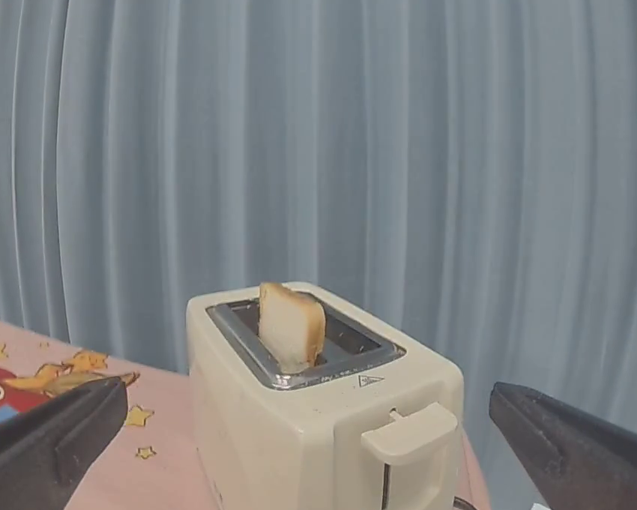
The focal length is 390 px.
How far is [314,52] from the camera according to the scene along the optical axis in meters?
0.808

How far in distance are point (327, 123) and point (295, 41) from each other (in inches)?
8.75

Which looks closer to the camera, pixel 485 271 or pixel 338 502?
pixel 338 502

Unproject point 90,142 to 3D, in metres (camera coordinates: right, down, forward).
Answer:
(-0.685, -0.318, 1.025)

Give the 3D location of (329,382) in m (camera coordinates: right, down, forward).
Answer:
(0.006, 0.071, 0.216)

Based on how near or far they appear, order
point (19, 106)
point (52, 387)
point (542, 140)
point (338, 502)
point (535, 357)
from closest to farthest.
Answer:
point (338, 502) < point (52, 387) < point (542, 140) < point (535, 357) < point (19, 106)

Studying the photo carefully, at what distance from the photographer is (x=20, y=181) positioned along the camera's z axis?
1103mm

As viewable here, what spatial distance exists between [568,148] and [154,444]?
3.021 ft

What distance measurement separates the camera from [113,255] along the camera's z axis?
106.0cm

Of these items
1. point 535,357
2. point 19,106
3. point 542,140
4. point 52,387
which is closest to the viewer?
point 52,387

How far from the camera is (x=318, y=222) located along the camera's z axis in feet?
2.931

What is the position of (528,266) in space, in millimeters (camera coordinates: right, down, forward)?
(482, 37, 837)

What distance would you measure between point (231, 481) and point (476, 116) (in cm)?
83.9

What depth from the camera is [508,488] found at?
0.968 metres

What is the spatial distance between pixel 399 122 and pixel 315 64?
0.236 metres

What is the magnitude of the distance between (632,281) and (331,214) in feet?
2.443

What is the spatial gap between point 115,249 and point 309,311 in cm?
100.6

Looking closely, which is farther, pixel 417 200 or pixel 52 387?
pixel 417 200

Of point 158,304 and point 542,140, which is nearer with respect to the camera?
point 542,140

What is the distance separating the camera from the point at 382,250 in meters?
0.902

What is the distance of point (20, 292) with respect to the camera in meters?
1.190

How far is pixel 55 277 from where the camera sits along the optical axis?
1130 mm

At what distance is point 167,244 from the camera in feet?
3.406
